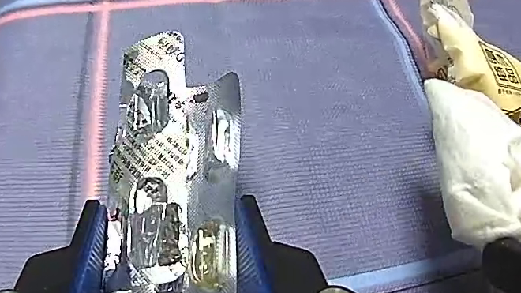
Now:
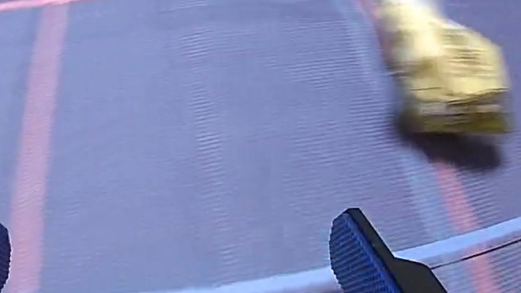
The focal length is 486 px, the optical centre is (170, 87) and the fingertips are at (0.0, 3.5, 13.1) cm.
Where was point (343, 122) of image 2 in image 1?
[389, 135]
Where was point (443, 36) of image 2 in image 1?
[484, 56]
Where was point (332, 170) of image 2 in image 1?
[381, 180]
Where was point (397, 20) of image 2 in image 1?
[447, 39]
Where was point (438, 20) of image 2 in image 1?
[480, 40]
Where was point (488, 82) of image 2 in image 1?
[520, 99]
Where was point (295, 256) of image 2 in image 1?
[350, 261]
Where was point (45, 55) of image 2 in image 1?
[99, 61]
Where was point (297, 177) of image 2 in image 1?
[350, 186]
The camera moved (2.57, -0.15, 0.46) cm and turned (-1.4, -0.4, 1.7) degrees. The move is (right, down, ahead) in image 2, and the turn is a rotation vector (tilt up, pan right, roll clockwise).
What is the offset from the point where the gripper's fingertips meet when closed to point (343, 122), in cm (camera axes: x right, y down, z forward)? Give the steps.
Match in image 1: (389, 135)
Lens distortion: too large to triangulate
Depth by eye ≈ 18.6 cm
Right of the camera ≈ 7.0 cm
Down from the camera ≈ 1.4 cm
Offset = (right, down, depth) - fingertips = (7.0, 1.4, 18.6) - (0.0, 3.5, 13.1) = (7.0, -2.1, 5.5) cm
If I closed now, would that point be between the fingertips? no
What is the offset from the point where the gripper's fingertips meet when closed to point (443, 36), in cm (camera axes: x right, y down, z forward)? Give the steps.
Match in image 1: (484, 56)
Lens distortion: too large to triangulate
Depth by eye ≈ 16.0 cm
Right of the camera ≈ 10.2 cm
Down from the camera ≈ -1.9 cm
Offset = (right, down, depth) - fingertips = (10.2, -1.9, 16.0) - (0.0, 3.5, 13.1) = (10.2, -5.4, 2.9) cm
If I closed now, would that point be between the fingertips? no
